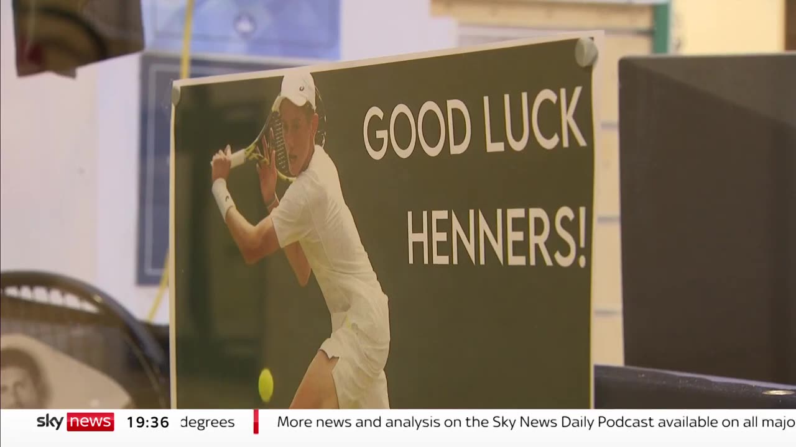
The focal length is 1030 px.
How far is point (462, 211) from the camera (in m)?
0.582
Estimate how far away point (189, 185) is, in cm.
67.3
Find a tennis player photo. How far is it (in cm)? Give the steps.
Location: (385, 230)
Endpoints: (169, 277), (592, 185)
Apparent size = sqrt((592 - 169)^2 + (277 - 185)^2) = 433 px
Real size ≈ 25.5 cm
Depth = focal length * real size / apparent size = 1030 * 25.5 / 433 = 60.7 cm
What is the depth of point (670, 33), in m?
0.777
